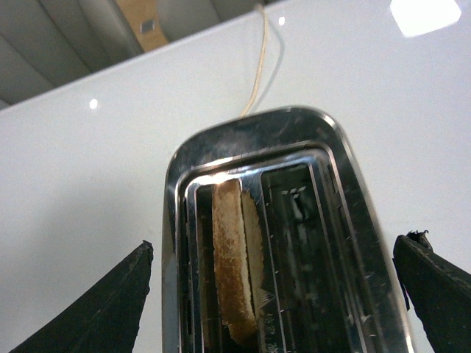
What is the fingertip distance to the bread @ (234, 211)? 8 centimetres, roughly.
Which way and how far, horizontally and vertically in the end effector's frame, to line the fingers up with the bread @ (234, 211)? Go 1 centimetre left and 4 centimetres down.
